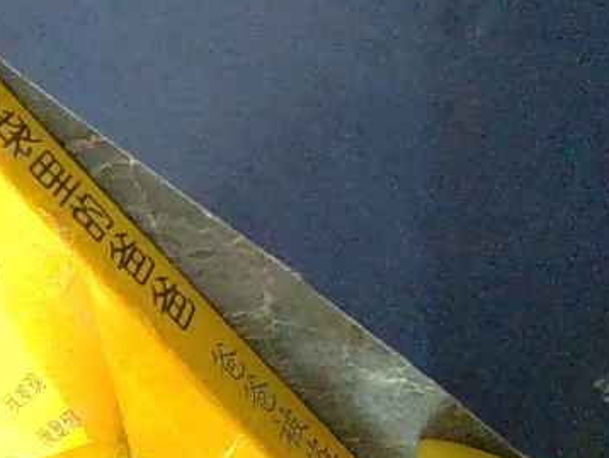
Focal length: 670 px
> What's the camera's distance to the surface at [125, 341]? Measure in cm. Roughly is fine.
Around 8 centimeters.
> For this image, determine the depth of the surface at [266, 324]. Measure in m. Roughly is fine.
Around 0.09 meters.
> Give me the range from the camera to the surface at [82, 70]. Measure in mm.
Around 79 millimeters.
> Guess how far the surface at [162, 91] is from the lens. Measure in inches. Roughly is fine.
Around 3 inches.
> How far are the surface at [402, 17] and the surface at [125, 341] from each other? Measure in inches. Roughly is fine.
Around 2 inches.
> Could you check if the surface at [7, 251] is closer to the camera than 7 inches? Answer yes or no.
Yes.
